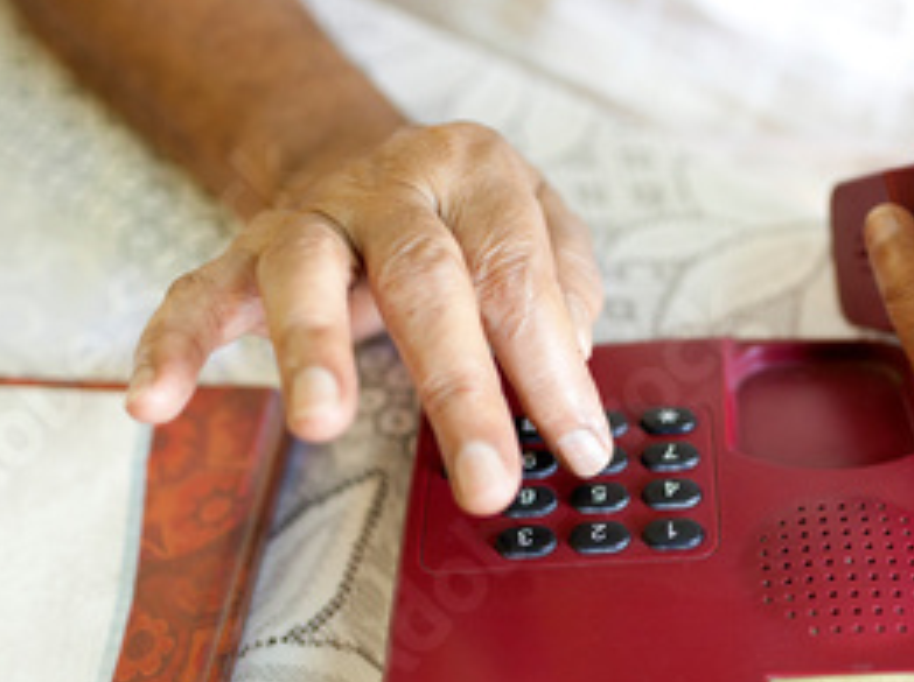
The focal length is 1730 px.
In this picture, how far from the camera is the telephone keypad, in cm? Answer: 51.5
Looking at this photo, what's the depth of the spot at pixel [471, 204], in cm? Answer: 55.1
What is the distance between the camera and the spot at pixel [176, 498], in cm? Answer: 54.1
How far does the camera sit from the spot at pixel [670, 267], in cm? Answer: 61.3
Roughly how far is the spot at pixel [176, 498] from the telephone keypad @ [614, 494] in the actual scene, in cm? Answer: 13.9
What is the distance between the camera and the spot at pixel [810, 271], in cm? Answer: 61.3
